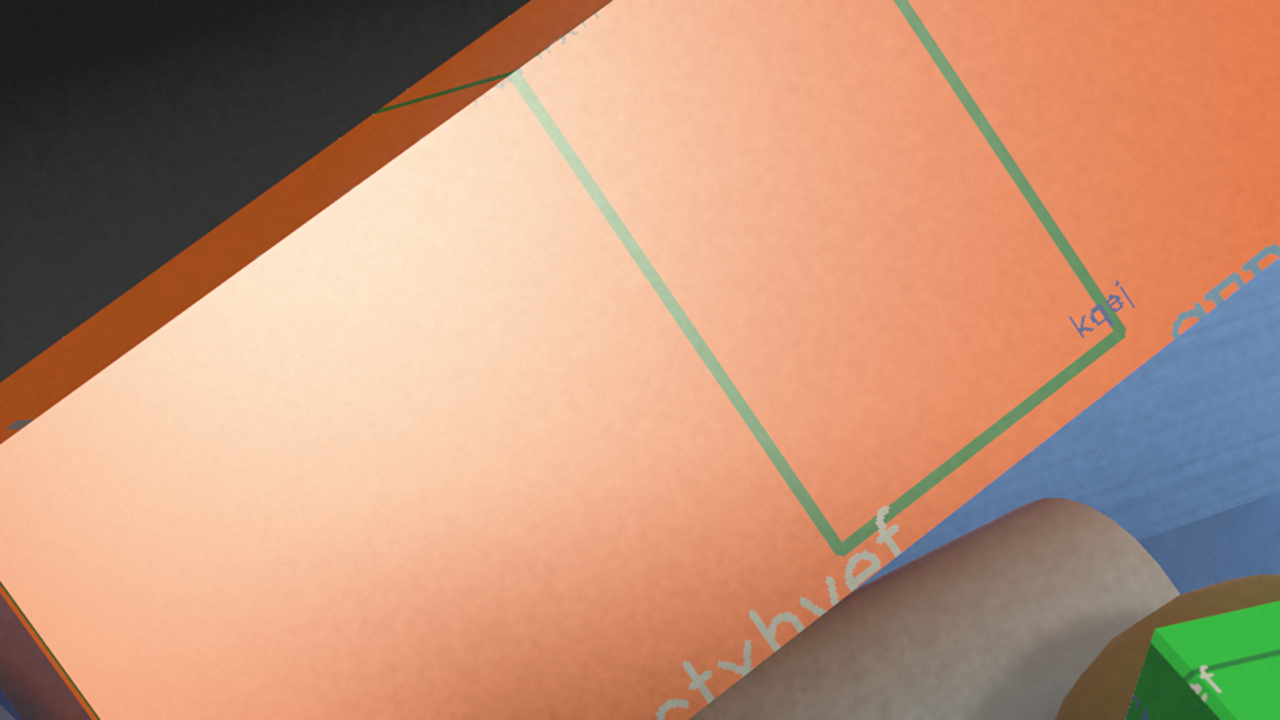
### So how far away from us is the spot at [705, 626] in this picture in centimeters?
57.3

### Along the viewing direction, how far away is the spot at [1158, 524] in centimeters?
76.5

### How far from the camera would you say the spot at [1073, 701] is in centimeters?
57.4

### Looking at this photo, what's the depth of the spot at [995, 534] in centimeters?
63.0

### What depth would a depth sensor at the camera report for the spot at [56, 538] in centimeters?
54.8

### Estimate how far the spot at [1125, 382] lies from the spot at [56, 538] in the physical scene. In centimeters, please.
25.6

### am i right that the spot at [1125, 382] is further from camera than the spot at [515, 523]
Return a boolean.
true

